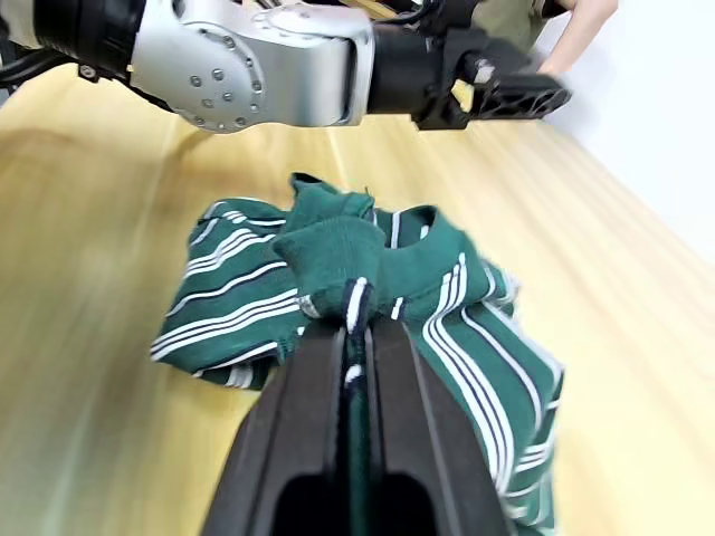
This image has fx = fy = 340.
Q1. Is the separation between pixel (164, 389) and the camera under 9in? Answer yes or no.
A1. yes

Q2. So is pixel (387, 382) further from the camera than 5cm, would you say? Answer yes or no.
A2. yes

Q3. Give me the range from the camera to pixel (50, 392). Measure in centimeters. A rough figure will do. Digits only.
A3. 13

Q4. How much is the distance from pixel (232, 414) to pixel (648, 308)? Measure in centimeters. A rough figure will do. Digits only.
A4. 44

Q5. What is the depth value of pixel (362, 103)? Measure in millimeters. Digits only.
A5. 211

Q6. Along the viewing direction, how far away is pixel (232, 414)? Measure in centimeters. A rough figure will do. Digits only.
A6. 15

